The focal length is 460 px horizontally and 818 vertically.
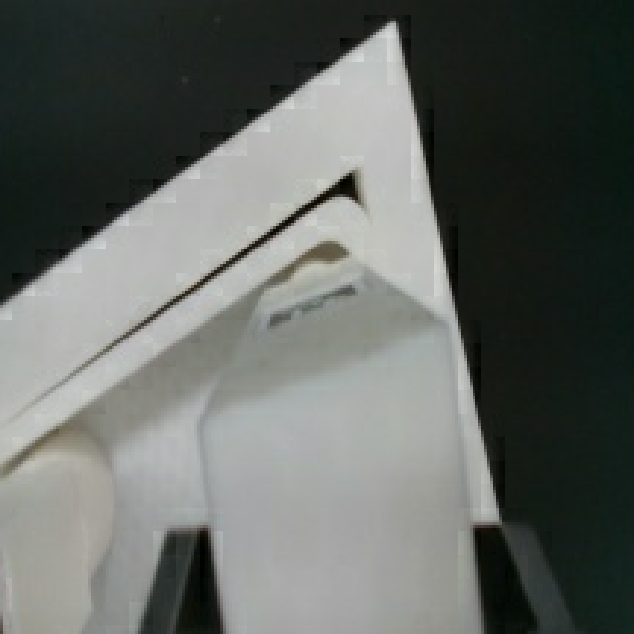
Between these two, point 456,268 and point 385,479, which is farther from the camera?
point 456,268

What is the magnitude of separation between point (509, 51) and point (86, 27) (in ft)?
0.52

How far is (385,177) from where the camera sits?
15.2 cm

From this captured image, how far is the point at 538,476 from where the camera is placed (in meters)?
0.19

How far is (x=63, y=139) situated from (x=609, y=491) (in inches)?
9.06

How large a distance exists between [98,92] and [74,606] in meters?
0.10

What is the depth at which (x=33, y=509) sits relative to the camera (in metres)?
0.14

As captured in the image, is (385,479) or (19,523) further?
(19,523)

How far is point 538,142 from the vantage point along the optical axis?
179 mm

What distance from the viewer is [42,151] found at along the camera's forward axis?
0.18m

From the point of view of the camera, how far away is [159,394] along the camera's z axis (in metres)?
0.18

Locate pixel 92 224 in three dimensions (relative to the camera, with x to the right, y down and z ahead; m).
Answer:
(-0.086, -0.020, 0.179)

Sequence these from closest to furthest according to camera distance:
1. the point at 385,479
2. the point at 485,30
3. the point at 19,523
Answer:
the point at 385,479
the point at 19,523
the point at 485,30

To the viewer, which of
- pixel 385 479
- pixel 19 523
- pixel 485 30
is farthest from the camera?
pixel 485 30

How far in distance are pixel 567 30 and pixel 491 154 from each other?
38 mm

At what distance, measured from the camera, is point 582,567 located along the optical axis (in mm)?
193

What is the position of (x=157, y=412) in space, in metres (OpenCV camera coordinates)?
(-0.063, 0.021, 0.184)

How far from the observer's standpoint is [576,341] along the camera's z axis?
0.608 feet

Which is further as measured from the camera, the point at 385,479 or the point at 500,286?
the point at 500,286

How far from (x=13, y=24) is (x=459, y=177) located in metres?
0.17

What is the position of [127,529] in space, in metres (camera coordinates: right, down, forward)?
(-0.076, 0.048, 0.187)

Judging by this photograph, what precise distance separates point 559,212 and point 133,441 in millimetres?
175

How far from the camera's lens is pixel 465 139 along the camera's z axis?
0.18 metres
